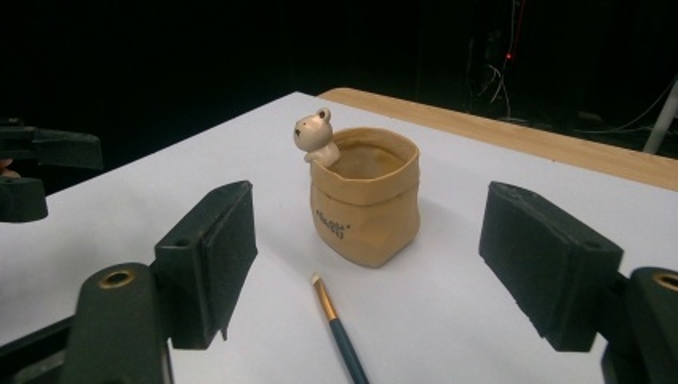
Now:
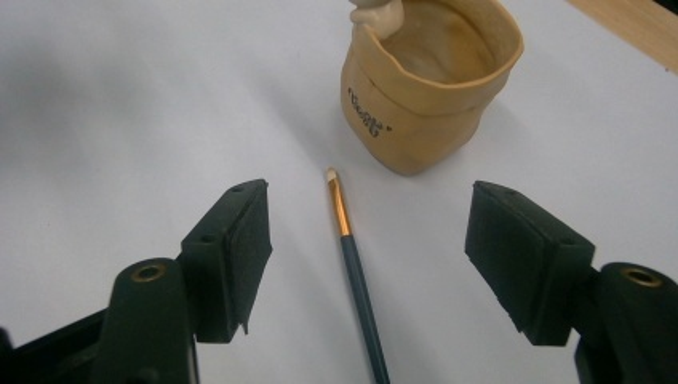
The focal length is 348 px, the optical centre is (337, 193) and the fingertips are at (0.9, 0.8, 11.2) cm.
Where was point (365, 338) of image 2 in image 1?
out of view
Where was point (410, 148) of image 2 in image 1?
[368, 237]
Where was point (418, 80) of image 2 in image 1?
[353, 181]
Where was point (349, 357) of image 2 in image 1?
out of view
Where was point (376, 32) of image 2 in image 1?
[322, 163]
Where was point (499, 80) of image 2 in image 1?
[412, 171]
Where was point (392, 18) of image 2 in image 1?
[331, 153]
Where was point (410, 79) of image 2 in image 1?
[348, 182]
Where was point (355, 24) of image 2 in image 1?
[309, 164]
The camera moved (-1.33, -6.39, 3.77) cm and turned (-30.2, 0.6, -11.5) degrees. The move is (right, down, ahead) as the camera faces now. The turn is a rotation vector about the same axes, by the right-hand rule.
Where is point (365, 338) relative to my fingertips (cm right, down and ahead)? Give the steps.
Same point in image 1: out of view, so can't triangulate
Depth ≈ 16.8 cm
Right of the camera = (x − centre x) × depth / focal length = (365 − 337) × 16.8 / 348 = 1.4 cm
Down from the camera = (y − centre y) × depth / focal length = (338 − 193) × 16.8 / 348 = 7.0 cm
Offset = (right, down, depth) − fingertips = (1.4, 7.0, 16.8) − (0.9, 0.8, 11.2) = (0.5, 6.2, 5.6) cm
Would closing now pinch that exact spot? no
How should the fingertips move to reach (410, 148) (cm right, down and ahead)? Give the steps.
Same point in image 1: (368, 237)
Lens distortion: small
Corrected for the turn = (368, 237) rotated by (30.2, -0.6, 11.5) degrees = (376, 52)
Shift in y = 52 − 148 = -96 px
Pixels from centre = 52 − 193 = -141 px
Depth = (focal length × move down − pixels from centre × move ahead) / shift = (348 × (-6.39) − (-141) × 3.77) / (-96) = (-2223.72 − (-531.57)) / (-96) = -1692.15 / (-96) = 17.6 cm
Right of the camera = (x − centre x) × depth / focal length = (410 − 337) × 17.6 / 348 = 3.7 cm
Down from the camera = (y − centre y) × depth / focal length = (148 − 193) × 17.6 / 348 = -2.3 cm
Offset = (right, down, depth) − fingertips = (3.7, -2.3, 17.6) − (0.9, 0.8, 11.2) = (2.8, -3.1, 6.4) cm
Would closing now pinch that exact spot? no
